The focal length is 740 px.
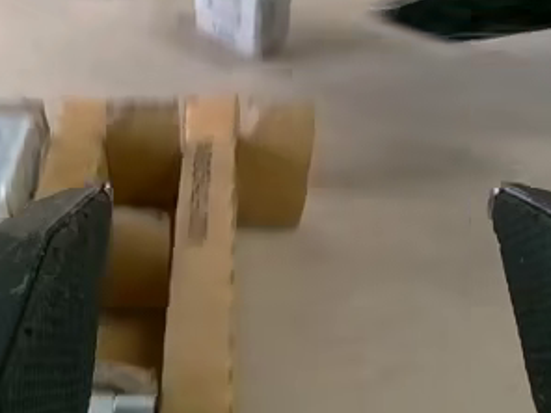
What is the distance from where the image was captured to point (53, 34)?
328mm

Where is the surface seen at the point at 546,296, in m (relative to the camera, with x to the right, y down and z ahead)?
(0.032, 0.011, 0.090)

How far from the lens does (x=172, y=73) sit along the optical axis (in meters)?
0.316

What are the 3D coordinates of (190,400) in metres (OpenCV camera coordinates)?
(-0.020, 0.047, 0.179)

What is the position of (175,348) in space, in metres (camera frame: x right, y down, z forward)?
(-0.026, 0.036, 0.190)

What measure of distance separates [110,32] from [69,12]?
0.026 m

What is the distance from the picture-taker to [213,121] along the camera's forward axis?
24.4 cm

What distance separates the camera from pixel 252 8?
317 mm

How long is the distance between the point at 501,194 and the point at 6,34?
28.0 cm

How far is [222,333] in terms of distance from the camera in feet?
0.632

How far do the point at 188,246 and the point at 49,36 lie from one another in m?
0.165

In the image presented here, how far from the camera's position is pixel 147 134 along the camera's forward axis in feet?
0.804

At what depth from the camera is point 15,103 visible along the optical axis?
0.229 m

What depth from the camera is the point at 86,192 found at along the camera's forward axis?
0.322 feet

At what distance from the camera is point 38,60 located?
1.029 ft

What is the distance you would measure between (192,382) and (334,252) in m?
0.087
